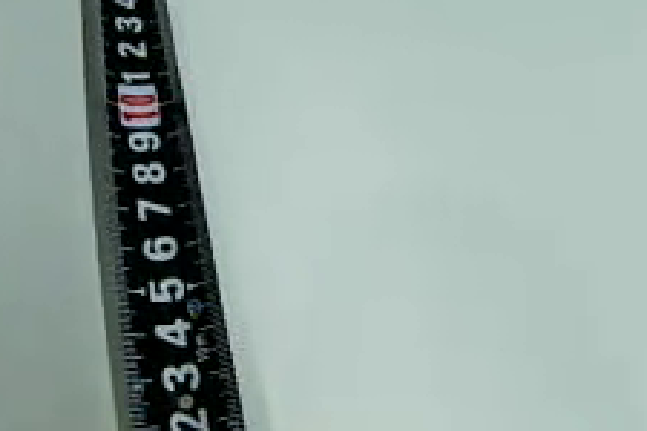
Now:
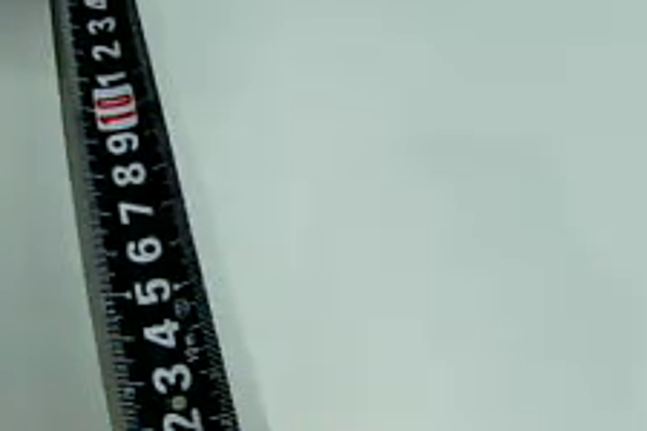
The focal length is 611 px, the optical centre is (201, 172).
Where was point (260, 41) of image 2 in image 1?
out of view
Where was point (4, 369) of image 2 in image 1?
[21, 184]
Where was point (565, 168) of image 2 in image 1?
[523, 51]
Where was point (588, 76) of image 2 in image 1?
out of view
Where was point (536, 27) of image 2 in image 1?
out of view
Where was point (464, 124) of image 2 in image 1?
[431, 10]
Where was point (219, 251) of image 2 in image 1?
[216, 91]
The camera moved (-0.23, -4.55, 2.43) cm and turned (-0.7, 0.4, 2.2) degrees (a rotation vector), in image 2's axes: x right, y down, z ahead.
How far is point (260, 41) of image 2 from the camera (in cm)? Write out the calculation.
Match in image 1: out of view, so can't triangulate
Depth ≈ 17.8 cm
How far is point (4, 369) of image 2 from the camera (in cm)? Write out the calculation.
Match in image 1: (21, 184)
Lens distortion: too large to triangulate
Depth ≈ 14.0 cm
